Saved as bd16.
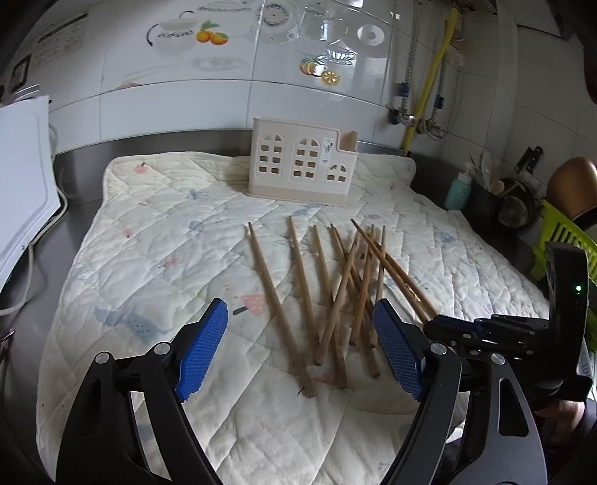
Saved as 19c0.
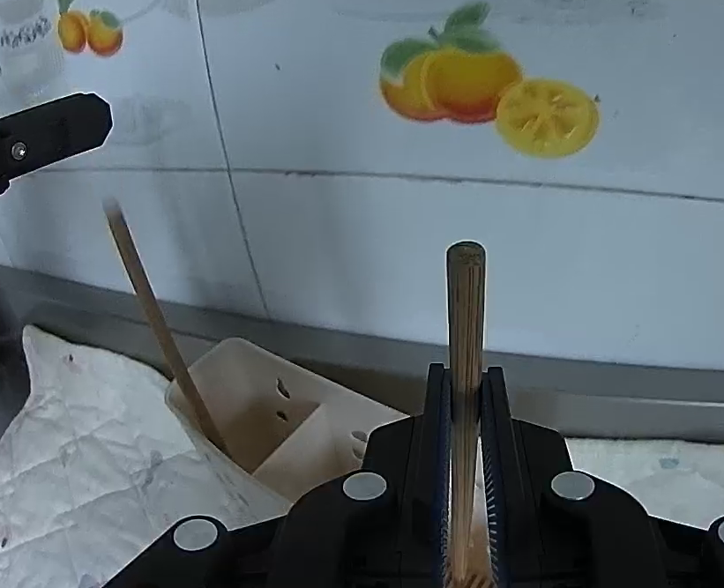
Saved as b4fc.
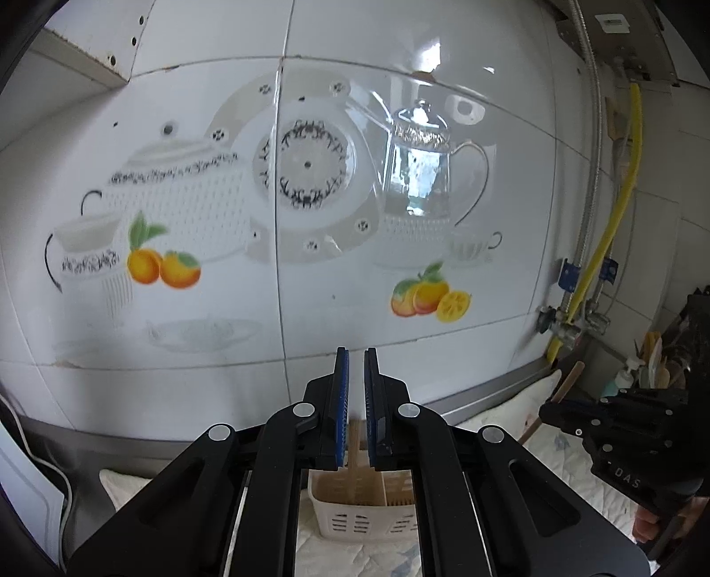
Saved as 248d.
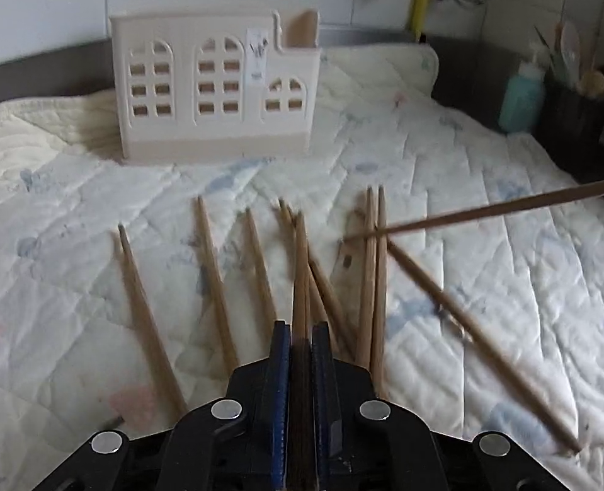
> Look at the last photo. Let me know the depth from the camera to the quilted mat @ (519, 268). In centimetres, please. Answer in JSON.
{"answer_cm": 26.9}
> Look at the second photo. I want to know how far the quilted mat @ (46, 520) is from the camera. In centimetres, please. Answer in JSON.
{"answer_cm": 37.0}
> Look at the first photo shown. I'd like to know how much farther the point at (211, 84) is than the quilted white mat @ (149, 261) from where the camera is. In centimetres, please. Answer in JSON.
{"answer_cm": 12.4}
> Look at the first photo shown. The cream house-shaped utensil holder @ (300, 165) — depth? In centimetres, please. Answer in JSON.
{"answer_cm": 38.5}
